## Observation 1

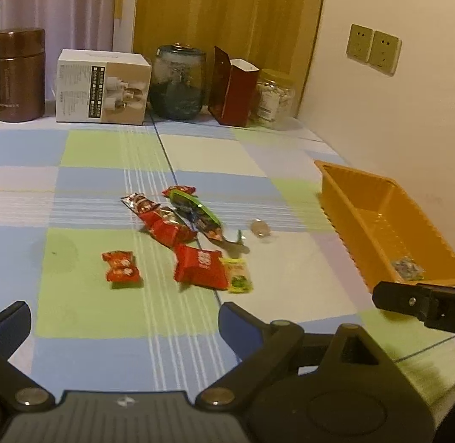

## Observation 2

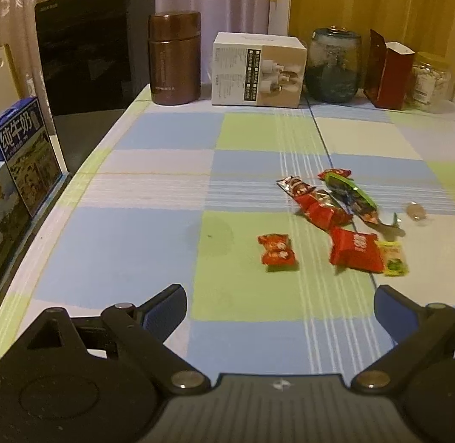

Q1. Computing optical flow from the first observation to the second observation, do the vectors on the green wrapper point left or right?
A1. right

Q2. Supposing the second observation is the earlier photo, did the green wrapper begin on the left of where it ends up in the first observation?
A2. no

